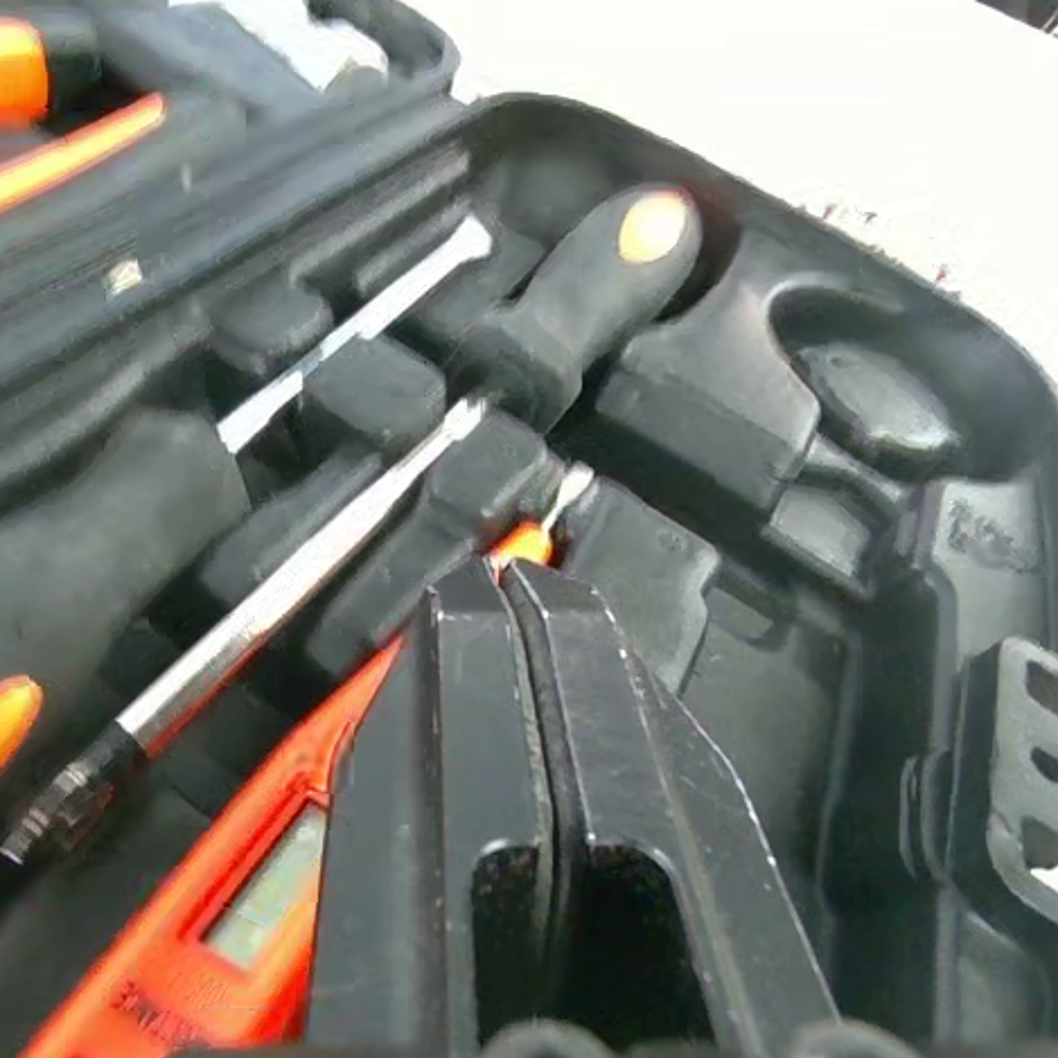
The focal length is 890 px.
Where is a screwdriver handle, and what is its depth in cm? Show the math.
Location: (630, 253)
Edge pixels: (547, 263), (622, 338)
Span in pixels = sqrt((622 - 547)^2 + (338 - 263)^2) = 106 px
Actual span ≈ 2.0 cm
Distance from the camera = focal length * actual span / span in pixels = 890 * 2.0 / 106 = 16.8 cm
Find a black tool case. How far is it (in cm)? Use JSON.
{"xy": [815, 648], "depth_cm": 14.8}
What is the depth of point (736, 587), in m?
0.151
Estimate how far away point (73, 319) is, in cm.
11.8
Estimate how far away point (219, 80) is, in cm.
17.3
